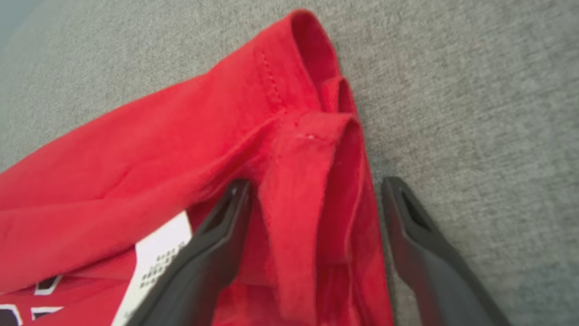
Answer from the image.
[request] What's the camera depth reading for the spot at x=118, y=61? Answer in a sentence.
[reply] The camera is 17.9cm from the spot at x=118, y=61.
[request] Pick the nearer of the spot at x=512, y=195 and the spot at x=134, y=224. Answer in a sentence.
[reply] The spot at x=512, y=195 is closest.
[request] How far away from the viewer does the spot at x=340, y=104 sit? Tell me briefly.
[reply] Looks like 10.2cm.
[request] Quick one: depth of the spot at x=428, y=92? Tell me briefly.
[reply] 9.1cm, roughly.
